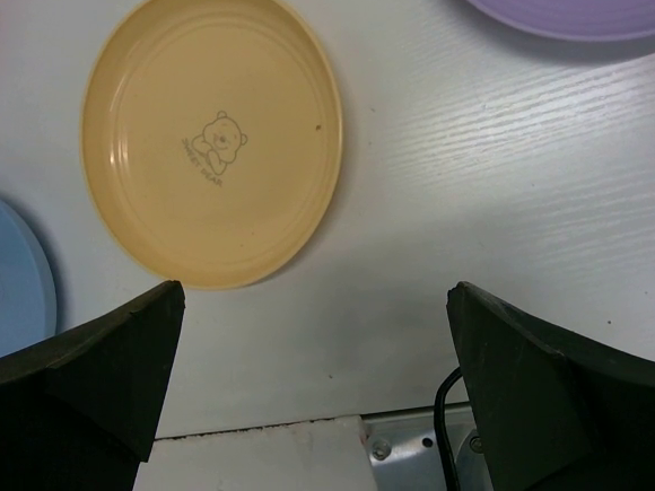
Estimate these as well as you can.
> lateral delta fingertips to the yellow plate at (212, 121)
Left: 70 mm.
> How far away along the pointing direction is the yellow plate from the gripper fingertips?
171 mm.
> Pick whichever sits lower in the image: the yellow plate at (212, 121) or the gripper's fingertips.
The gripper's fingertips.
